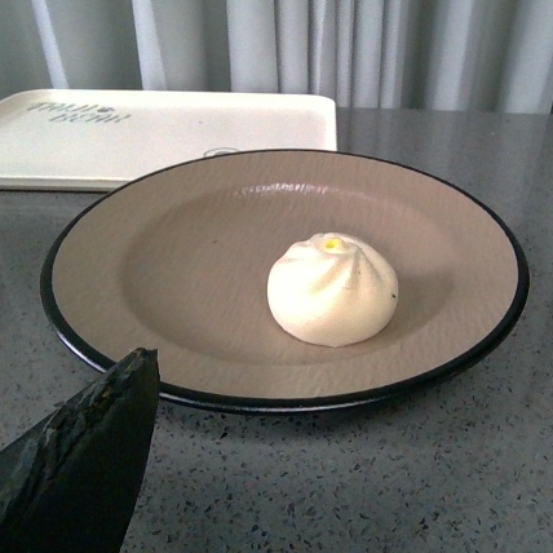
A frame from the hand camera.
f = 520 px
Relative to the camera, the tan plate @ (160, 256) sits at a depth of 0.269 meters.
Relative to the camera, the cream-white bun sits at a depth of 0.207 meters.
The lateral offset of the tan plate from the gripper fingertips is 0.089 meters left.
